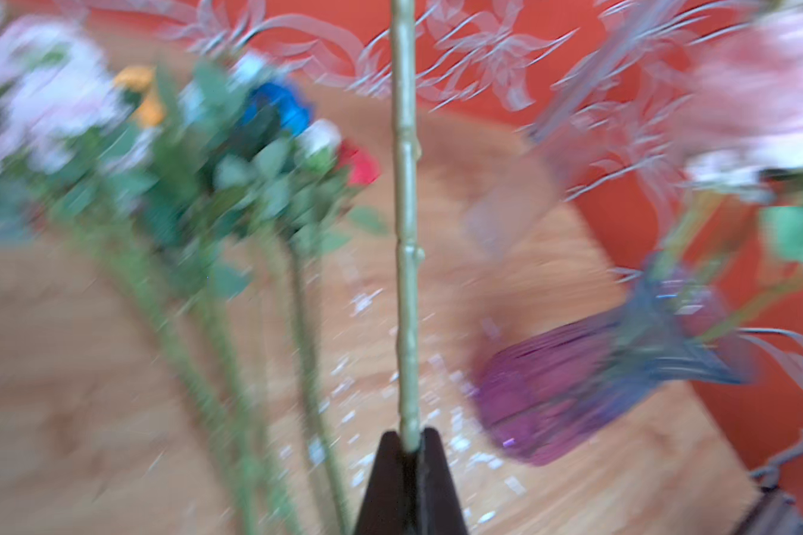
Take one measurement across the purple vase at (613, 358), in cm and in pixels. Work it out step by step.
Real span ≈ 23.2 cm
Edge pixels: (479, 414), (725, 313)
Span in pixels = √((725 - 479)² + (414 - 313)²) = 266 px
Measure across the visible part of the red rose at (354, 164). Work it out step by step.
Real span ≈ 5.4 cm
Edge pixels: (339, 149), (372, 182)
Span in pixels = √((372 - 339)² + (182 - 149)²) = 47 px
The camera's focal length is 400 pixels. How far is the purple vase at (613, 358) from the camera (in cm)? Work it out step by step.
Depth = focal length · real span / span in pixels = 400 · 23.2 / 266 = 34.9 cm
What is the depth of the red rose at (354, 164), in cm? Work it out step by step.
Depth = focal length · real span / span in pixels = 400 · 5.4 / 47 = 46.0 cm
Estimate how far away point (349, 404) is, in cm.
35.2
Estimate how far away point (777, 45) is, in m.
0.18
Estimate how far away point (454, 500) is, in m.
0.07
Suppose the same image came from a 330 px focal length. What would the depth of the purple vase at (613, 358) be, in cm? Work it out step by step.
Depth = focal length · real span / span in pixels = 330 · 23.2 / 266 = 28.8 cm
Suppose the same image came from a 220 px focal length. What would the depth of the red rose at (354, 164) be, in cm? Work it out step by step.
Depth = focal length · real span / span in pixels = 220 · 5.4 / 47 = 25.3 cm
